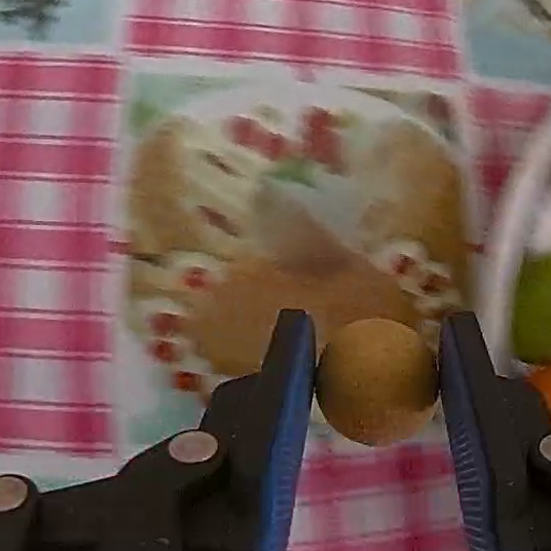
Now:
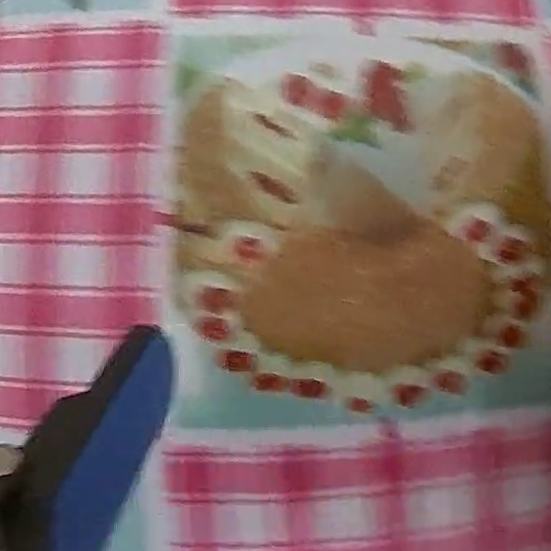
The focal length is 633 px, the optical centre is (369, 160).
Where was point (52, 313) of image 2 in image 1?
[10, 334]
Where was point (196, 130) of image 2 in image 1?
[149, 164]
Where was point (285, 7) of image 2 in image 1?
[234, 51]
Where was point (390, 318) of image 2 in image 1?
[325, 343]
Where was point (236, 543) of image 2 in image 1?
hidden
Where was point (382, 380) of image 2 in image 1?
hidden
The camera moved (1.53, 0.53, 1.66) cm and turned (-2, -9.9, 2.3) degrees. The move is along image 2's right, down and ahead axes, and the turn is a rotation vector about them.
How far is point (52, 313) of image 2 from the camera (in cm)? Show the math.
Match in image 1: (10, 334)
Lens distortion: too large to triangulate
Estimated depth ≈ 15.5 cm
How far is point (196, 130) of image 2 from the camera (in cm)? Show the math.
Match in image 1: (149, 164)
Lens distortion: too large to triangulate
Estimated depth ≈ 17.7 cm
